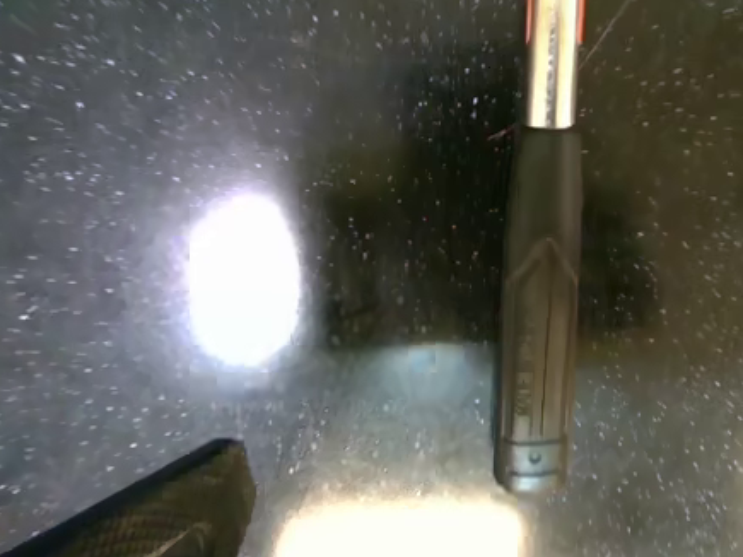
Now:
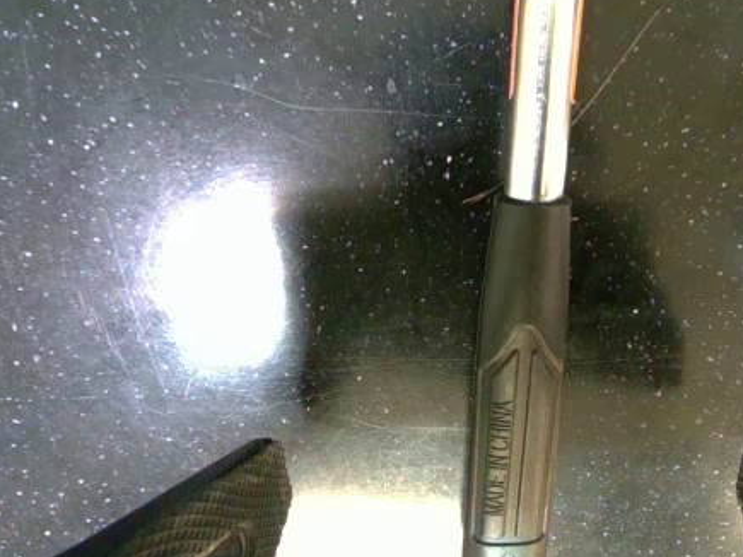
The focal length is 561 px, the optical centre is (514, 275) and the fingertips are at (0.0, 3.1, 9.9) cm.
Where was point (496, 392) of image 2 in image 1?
[521, 301]
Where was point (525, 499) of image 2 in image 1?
[548, 402]
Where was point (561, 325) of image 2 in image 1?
[575, 242]
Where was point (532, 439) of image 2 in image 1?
[553, 344]
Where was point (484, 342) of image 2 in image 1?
[509, 259]
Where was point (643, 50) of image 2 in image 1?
out of view
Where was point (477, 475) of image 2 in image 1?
[506, 380]
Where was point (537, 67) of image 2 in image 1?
[549, 16]
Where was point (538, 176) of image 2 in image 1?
[553, 106]
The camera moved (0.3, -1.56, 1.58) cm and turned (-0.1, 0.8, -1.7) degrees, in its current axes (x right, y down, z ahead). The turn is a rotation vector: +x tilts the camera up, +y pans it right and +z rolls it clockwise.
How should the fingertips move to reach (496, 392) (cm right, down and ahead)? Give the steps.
In image 1: (521, 301)
Lens distortion: small
Corrected for the turn = (521, 301) rotated by (0.1, -0.8, 1.7) degrees = (512, 300)
Parallax in y = 300 − 392 = -92 px
Pixels from centre = 300 − 275 = 25 px
Depth = (focal length × move down − pixels from centre × move ahead) ÷ parallax = (561 × (-1.56) − 25 × 1.58) ÷ (-92) = (-875.16 − 39.5) ÷ (-92) = -914.66 ÷ (-92) = 9.9 cm
Right of the camera = (x − centre x) × depth ÷ focal length = (496 − 514) × 9.9 ÷ 561 = -0.3 cm
Down from the camera = (y − centre y) × depth ÷ focal length = (392 − 275) × 9.9 ÷ 561 = 2.1 cm
Offset = (right, down, depth) − fingertips = (-0.3, 2.1, 9.9) − (0.0, 3.1, 9.9) = (-0.3, -1.0, 0.0) cm
Would the fingertips close on that exact spot? yes
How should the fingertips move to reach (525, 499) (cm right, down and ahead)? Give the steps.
In image 1: (548, 402)
Lens distortion: small
Corrected for the turn = (548, 402) rotated by (0.1, -0.8, 1.7) degrees = (536, 402)
Parallax in y = 402 − 499 = -97 px
Pixels from centre = 402 − 275 = 127 px
Depth = (focal length × move down − pixels from centre × move ahead) ÷ parallax = (561 × (-1.56) − 127 × 1.58) ÷ (-97) = (-875.16 − 200.66) ÷ (-97) = -1075.82 ÷ (-97) = 11.1 cm
Right of the camera = (x − centre x) × depth ÷ focal length = (525 − 514) × 11.1 ÷ 561 = 0.2 cm
Down from the camera = (y − centre y) × depth ÷ focal length = (499 − 275) × 11.1 ÷ 561 = 4.4 cm
Offset = (right, down, depth) − fingertips = (0.2, 4.4, 11.1) − (0.0, 3.1, 9.9) = (0.2, 1.3, 1.2) cm
Would the fingertips close on that exact spot? maybe
